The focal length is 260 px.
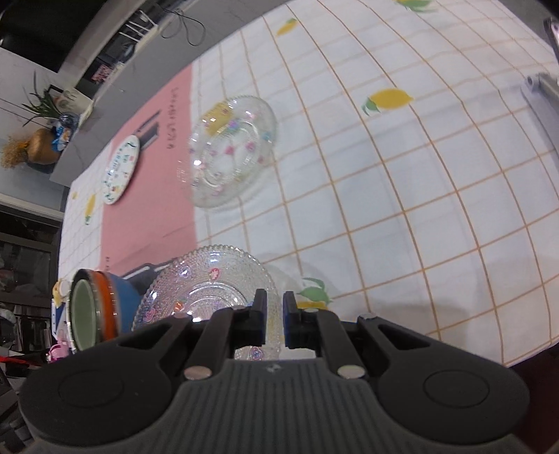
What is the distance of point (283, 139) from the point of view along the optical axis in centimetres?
26.4

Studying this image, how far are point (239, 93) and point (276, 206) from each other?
0.188 m

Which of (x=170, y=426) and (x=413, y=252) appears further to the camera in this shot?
(x=413, y=252)

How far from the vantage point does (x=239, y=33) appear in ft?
1.217

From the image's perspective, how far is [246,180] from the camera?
278 millimetres

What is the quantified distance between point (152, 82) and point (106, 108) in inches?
15.67

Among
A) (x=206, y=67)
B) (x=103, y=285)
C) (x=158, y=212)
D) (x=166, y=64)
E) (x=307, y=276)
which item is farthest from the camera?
(x=166, y=64)

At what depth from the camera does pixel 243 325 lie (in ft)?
0.307

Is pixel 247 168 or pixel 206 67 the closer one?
pixel 247 168

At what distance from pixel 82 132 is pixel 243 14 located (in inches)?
54.46

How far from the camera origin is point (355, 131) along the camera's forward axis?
22.5 centimetres

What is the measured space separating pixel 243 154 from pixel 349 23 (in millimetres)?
237

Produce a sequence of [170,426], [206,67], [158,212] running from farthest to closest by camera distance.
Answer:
1. [206,67]
2. [158,212]
3. [170,426]

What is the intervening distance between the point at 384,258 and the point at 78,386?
202 mm

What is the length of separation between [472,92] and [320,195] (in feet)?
0.622

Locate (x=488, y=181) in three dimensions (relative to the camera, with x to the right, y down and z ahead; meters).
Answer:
(0.172, -0.044, 0.156)

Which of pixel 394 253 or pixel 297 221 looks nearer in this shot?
pixel 394 253

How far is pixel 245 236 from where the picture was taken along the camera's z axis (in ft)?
0.866

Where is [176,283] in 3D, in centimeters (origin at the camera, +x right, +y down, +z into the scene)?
(-7.7, 3.7, 19.1)

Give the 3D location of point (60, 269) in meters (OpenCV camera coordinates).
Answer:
(-0.677, 0.106, 0.618)

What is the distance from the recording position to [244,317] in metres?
0.097

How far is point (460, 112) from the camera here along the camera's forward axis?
174mm

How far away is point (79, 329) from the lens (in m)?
0.267
